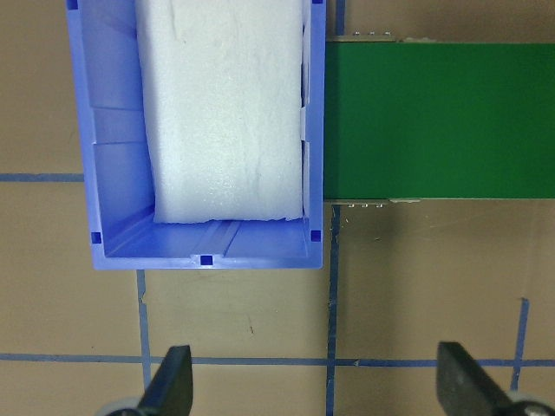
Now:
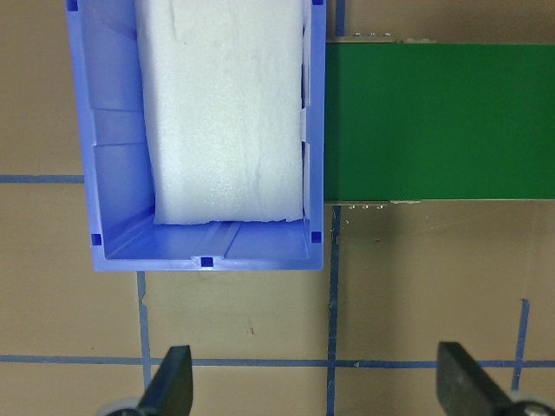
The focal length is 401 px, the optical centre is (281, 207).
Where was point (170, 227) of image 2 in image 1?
[170, 226]
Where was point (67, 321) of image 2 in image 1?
[67, 319]
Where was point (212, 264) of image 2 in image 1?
[211, 263]
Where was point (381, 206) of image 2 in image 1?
[380, 205]
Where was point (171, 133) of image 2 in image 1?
[171, 131]
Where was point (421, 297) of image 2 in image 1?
[420, 296]
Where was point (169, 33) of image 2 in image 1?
[169, 32]
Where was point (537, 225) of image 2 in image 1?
[536, 224]
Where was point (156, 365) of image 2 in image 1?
[156, 364]
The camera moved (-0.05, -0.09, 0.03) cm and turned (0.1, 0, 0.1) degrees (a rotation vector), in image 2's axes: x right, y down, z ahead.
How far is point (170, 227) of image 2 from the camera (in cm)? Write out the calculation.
Same point in image 1: (170, 226)
Lens distortion: small
Corrected for the turn = (170, 226) rotated by (-0.1, 0, -0.1) degrees = (170, 227)
Shift in x = 170 − 170 = 0 px, too small to triangulate
Depth by eye ≈ 42.4 cm
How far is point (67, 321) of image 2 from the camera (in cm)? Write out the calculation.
Same point in image 1: (67, 319)
Lens distortion: small
Corrected for the turn = (67, 319) rotated by (-0.1, 0, -0.1) degrees = (67, 320)
Shift in y = 320 − 321 = -1 px, too small to triangulate
Depth by eye ≈ 50.5 cm
